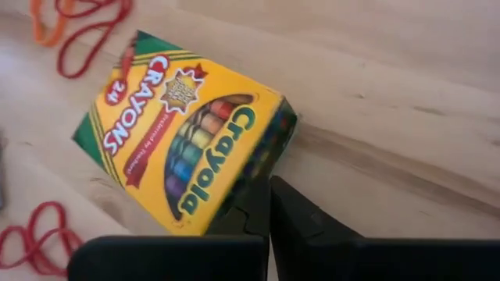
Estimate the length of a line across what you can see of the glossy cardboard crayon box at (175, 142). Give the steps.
Physical span ≈ 7.0 cm
Opposite edges: (138, 200), (225, 68)
Span in the image = √((225 − 138)² + (200 − 68)²) = 158 px
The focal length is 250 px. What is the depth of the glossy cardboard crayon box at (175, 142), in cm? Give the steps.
Depth = focal length × physical span / span in the image = 250 × 7.0 / 158 = 11.1 cm
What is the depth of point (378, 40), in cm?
12.1
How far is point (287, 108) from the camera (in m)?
0.108
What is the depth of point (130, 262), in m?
0.034
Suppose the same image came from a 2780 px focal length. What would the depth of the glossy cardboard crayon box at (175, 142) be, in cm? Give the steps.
Depth = focal length × physical span / span in the image = 2780 × 7.0 / 158 = 123.2 cm
